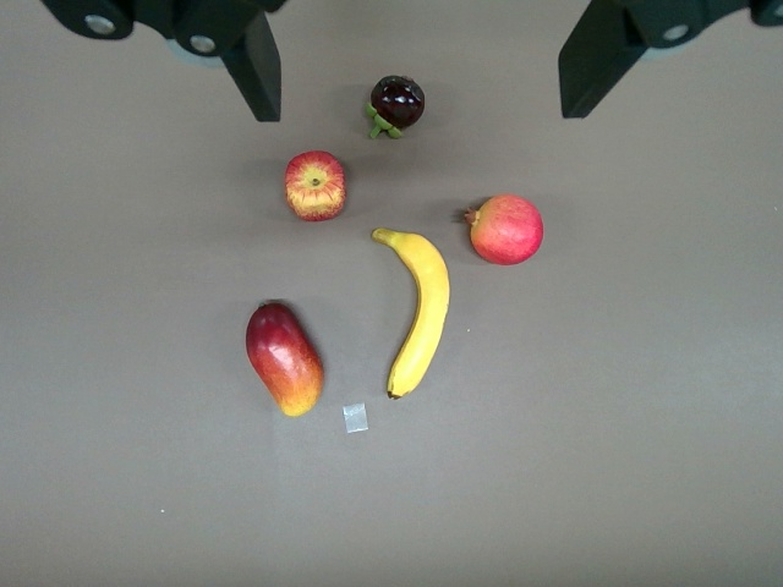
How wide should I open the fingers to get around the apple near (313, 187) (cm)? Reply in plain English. Just about 6.4 cm.
